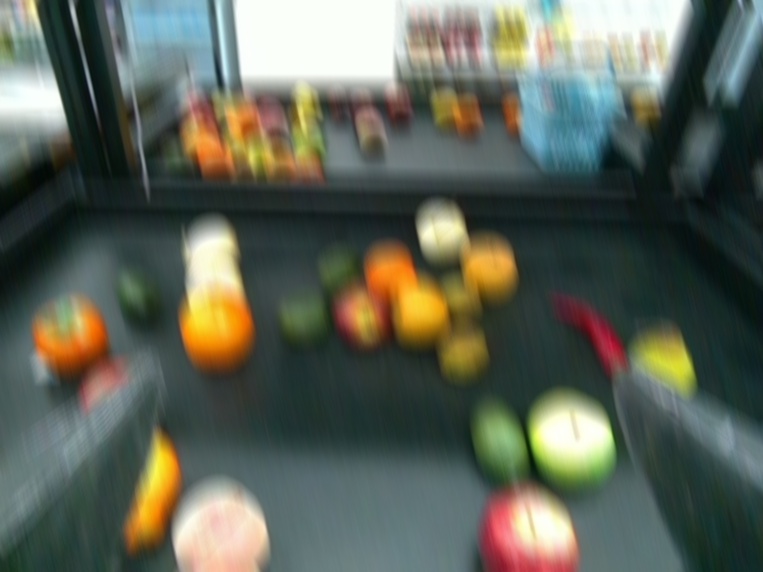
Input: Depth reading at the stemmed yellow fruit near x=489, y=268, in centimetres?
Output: Estimated at 81.3 cm.
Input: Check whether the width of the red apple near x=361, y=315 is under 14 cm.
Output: Yep.
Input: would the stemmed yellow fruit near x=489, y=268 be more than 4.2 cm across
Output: Yep.
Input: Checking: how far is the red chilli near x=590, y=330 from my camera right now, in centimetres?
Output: About 74.7 cm from the camera.
